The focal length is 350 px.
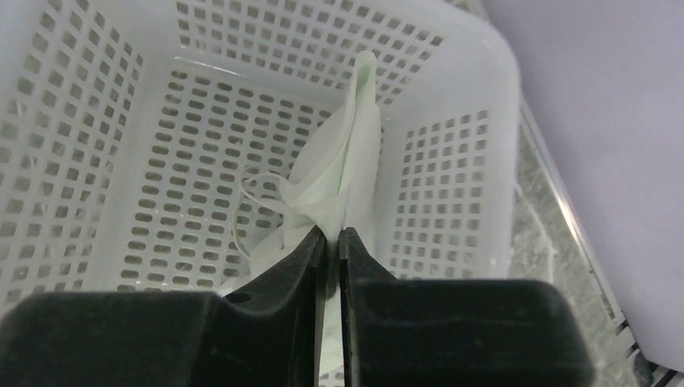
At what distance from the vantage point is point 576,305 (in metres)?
0.359

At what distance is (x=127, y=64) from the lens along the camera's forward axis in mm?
212

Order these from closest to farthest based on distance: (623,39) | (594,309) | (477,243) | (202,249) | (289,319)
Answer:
(289,319) < (477,243) < (202,249) < (623,39) < (594,309)

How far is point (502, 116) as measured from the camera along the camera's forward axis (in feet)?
0.731

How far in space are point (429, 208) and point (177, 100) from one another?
201 millimetres

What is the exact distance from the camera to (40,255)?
17.1cm

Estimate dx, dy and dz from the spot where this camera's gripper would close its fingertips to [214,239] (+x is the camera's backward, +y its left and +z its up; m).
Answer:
(-0.102, 0.091, -0.015)

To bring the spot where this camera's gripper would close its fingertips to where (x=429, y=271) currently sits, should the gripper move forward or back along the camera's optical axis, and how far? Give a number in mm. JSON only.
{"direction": "forward", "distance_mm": 96}

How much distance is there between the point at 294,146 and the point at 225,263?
0.334ft

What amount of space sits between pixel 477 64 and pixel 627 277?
1.115 ft

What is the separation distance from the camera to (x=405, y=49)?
0.780ft

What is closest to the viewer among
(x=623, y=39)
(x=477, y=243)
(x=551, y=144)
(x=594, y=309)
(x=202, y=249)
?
(x=477, y=243)

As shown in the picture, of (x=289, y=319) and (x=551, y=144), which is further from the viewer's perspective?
(x=551, y=144)

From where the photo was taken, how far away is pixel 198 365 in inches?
1.33

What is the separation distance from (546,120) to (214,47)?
0.353 meters

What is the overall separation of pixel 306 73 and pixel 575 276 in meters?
0.338

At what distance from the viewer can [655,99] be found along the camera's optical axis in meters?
0.298

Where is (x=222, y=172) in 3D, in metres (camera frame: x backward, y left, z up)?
(-0.258, 0.093, 0.015)

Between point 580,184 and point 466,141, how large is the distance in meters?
0.240

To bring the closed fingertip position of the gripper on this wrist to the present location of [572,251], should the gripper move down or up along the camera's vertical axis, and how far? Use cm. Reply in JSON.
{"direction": "down", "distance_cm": 4.5}

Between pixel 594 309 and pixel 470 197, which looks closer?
pixel 470 197

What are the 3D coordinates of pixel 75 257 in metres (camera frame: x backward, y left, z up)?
(-0.196, 0.155, -0.037)

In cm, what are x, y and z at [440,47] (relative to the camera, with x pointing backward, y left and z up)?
(-23.3, -6.2, 9.6)

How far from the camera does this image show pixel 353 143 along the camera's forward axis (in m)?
0.143

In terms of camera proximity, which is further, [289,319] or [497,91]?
[497,91]

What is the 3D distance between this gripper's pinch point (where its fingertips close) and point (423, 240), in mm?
129

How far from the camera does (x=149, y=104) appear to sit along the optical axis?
244mm
